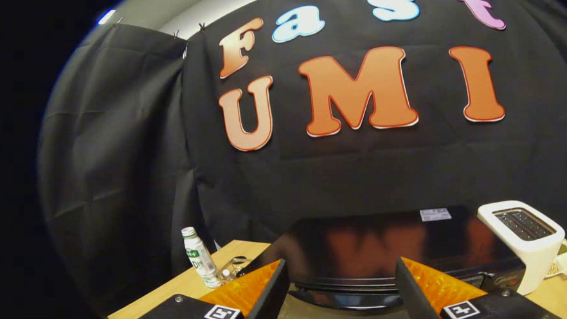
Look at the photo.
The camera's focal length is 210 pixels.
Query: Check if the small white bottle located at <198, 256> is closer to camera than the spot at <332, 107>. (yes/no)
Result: yes
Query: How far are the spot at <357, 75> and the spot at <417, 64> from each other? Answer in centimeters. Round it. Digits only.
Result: 18
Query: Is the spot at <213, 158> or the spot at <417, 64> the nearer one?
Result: spot at <417, 64>
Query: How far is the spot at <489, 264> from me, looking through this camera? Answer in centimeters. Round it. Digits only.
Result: 9
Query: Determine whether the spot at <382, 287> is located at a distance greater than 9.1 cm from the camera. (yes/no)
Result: yes
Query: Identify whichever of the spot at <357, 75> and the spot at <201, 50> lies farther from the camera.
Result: spot at <201, 50>
